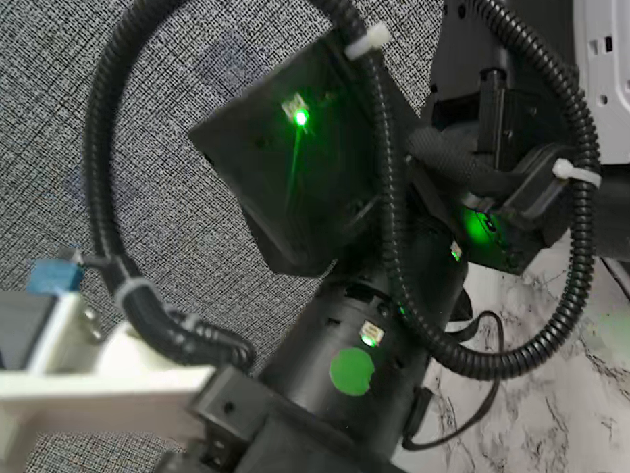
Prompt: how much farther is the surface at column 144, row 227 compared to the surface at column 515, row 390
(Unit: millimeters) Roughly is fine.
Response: 312

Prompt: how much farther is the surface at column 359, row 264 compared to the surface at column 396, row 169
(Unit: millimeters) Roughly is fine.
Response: 26

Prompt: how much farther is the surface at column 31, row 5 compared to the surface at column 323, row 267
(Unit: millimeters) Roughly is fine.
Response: 377

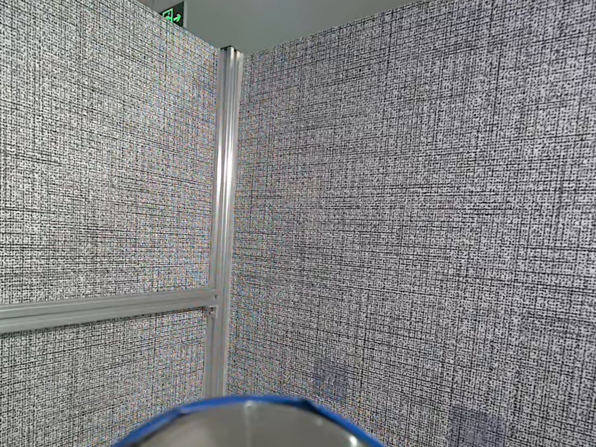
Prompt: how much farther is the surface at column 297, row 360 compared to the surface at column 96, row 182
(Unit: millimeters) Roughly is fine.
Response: 129

